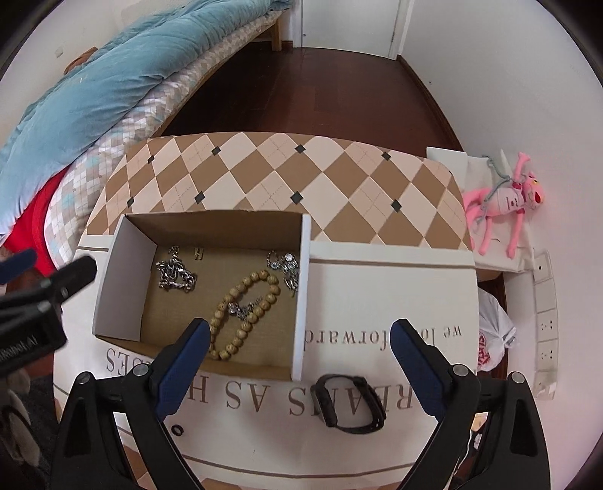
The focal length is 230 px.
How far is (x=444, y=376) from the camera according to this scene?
0.207 ft

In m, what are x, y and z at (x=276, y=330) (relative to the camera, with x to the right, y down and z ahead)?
(-0.022, 0.069, 0.209)

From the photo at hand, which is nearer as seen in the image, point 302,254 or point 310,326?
point 302,254

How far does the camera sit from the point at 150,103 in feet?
1.237

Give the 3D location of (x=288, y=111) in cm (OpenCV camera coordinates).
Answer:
(-5.8, -74.4, 102.4)

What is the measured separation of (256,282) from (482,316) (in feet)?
2.158

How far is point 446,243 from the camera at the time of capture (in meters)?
0.246

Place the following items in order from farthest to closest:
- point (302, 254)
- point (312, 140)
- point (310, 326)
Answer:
point (312, 140) → point (310, 326) → point (302, 254)

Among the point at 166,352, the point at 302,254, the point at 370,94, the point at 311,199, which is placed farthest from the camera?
the point at 370,94

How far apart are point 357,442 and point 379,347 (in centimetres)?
10.2

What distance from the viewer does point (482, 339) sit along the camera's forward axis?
0.454 meters

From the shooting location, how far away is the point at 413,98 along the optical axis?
1149 mm

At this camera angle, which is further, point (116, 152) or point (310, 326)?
point (116, 152)

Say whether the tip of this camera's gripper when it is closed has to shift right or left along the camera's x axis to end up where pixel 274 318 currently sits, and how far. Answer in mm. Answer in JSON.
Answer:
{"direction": "left", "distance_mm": 25}

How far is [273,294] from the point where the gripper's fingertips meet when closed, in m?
0.090

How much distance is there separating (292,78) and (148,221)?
1490mm

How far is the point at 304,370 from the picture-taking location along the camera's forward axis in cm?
19.7

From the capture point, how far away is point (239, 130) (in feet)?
3.174

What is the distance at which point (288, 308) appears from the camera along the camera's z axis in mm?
217

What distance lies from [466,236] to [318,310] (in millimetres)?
221

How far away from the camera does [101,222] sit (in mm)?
258

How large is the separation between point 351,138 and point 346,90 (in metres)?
0.503

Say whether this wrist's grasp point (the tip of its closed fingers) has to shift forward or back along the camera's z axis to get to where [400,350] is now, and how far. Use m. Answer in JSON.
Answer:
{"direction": "back", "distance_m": 0.034}

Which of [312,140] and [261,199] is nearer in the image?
[261,199]

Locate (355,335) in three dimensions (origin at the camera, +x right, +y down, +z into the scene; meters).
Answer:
(0.053, 0.076, 0.210)

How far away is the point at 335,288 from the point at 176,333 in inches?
6.71

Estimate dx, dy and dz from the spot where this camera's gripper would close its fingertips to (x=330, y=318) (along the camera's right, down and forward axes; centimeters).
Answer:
(2.8, 2.3, 8.7)
